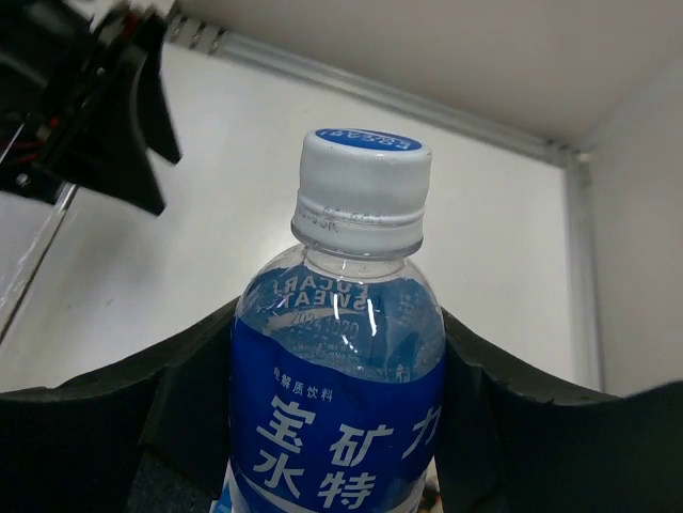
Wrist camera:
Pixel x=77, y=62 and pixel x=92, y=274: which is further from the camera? Pixel x=92, y=274
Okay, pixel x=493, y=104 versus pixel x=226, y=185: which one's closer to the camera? Pixel x=226, y=185
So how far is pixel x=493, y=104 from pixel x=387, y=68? 199mm
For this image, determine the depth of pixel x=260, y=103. 624mm
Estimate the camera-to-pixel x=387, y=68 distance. 712mm
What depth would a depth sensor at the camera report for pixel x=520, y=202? 688mm
